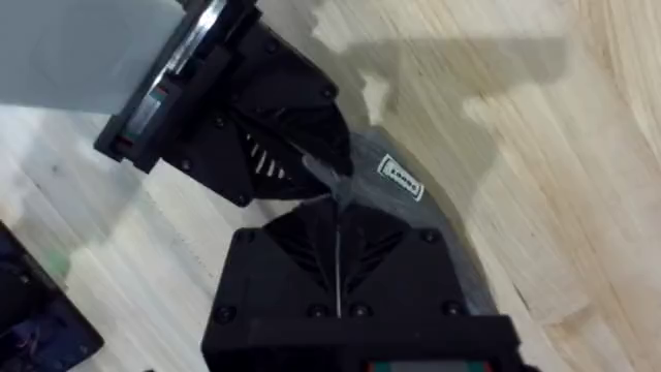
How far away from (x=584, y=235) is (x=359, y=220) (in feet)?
0.737

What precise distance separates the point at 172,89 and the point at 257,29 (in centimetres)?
4.7

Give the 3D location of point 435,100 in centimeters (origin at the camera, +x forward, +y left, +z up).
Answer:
(29.0, -7.7, 6.1)

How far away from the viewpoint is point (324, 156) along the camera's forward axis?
22.0 centimetres

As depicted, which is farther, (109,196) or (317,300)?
(109,196)

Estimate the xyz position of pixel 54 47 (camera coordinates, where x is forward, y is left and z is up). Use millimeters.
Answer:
(118, 88, 42)

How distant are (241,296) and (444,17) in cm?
24.1

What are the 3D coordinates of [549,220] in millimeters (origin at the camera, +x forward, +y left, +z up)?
(302, -172, -32)

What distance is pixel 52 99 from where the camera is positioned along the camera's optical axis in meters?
0.130

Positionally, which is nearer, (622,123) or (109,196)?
(622,123)

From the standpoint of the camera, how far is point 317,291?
13.4 cm

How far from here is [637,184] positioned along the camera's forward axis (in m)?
0.286

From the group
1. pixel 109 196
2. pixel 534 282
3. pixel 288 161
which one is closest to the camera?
pixel 288 161

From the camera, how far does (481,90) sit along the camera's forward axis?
0.931 feet

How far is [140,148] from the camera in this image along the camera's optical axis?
174 millimetres

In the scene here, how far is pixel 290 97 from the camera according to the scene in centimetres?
19.0

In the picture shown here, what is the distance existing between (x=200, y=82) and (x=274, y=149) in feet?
0.186

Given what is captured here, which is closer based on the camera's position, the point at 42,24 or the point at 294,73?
the point at 42,24

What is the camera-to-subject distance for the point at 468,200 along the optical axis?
306 mm

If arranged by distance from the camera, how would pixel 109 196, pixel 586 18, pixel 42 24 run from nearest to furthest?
pixel 42 24
pixel 586 18
pixel 109 196

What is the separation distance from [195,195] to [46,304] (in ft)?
0.659

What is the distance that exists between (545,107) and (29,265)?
0.486 metres

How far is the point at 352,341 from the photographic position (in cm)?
9.9
